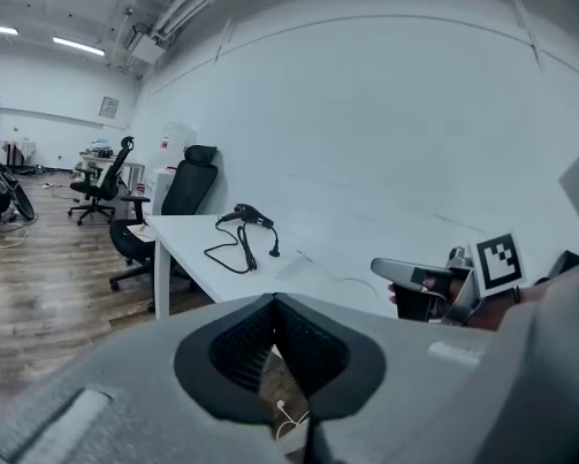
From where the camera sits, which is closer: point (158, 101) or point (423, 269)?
point (423, 269)

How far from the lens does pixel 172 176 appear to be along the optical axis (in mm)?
1348

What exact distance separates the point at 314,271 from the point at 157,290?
68.1 centimetres

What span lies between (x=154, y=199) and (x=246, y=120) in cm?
109.0

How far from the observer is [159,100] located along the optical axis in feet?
6.739

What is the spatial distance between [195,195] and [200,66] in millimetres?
1755

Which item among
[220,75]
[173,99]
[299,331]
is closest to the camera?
[299,331]

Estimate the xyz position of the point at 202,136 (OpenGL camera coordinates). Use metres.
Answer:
(-0.814, 0.877, -1.348)

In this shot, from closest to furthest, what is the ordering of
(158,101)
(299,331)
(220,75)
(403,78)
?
(299,331), (403,78), (220,75), (158,101)

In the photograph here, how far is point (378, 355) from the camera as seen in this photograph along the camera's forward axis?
0.164ft

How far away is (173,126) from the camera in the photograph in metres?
1.244

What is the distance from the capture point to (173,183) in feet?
4.184

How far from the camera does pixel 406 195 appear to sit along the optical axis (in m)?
0.649

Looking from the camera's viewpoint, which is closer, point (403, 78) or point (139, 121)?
point (403, 78)

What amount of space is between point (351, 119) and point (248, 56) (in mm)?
1161

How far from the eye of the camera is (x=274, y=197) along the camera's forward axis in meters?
0.986

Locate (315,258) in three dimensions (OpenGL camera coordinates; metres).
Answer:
(0.107, -0.108, -0.706)

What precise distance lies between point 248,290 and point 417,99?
996 mm

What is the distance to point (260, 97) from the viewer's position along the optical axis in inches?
38.34

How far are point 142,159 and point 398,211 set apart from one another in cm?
384.8

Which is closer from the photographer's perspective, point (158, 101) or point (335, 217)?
point (335, 217)

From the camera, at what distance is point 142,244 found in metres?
0.903

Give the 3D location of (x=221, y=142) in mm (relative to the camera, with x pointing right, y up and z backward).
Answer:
(-540, 709, -1205)
